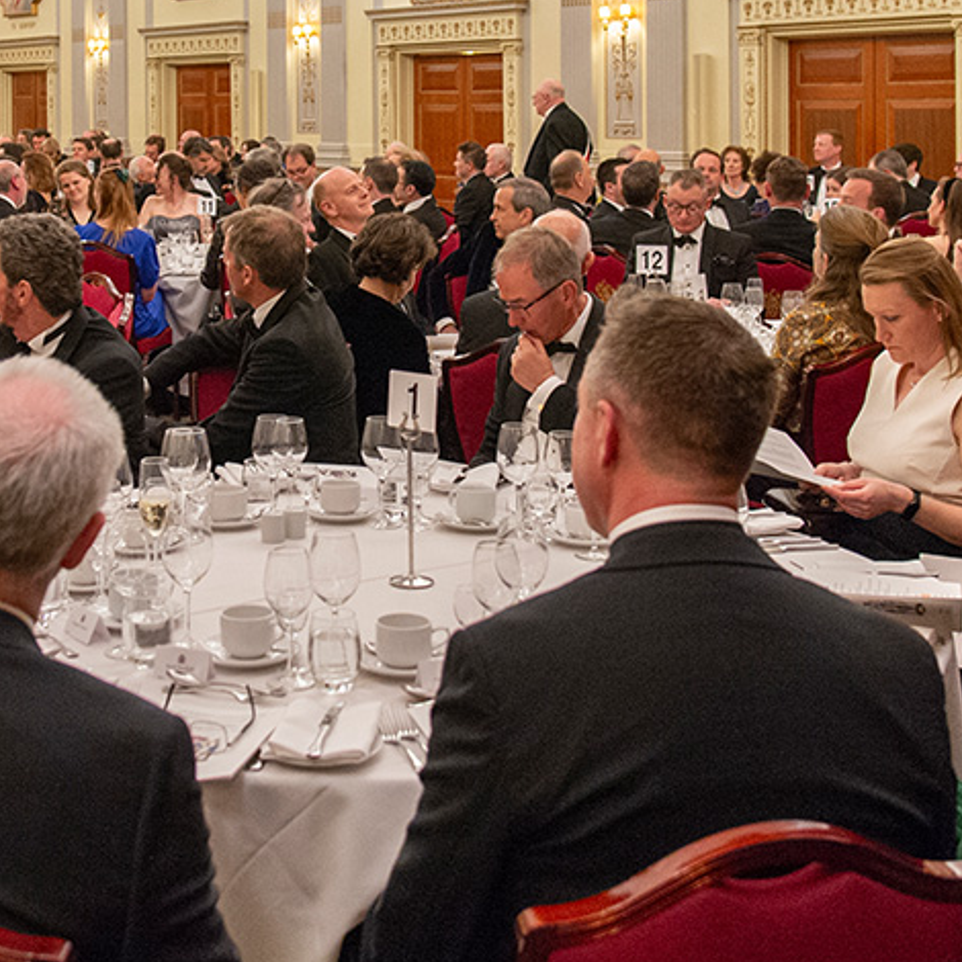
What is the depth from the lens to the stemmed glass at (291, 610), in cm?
264.3
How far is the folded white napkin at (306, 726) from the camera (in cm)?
236.5
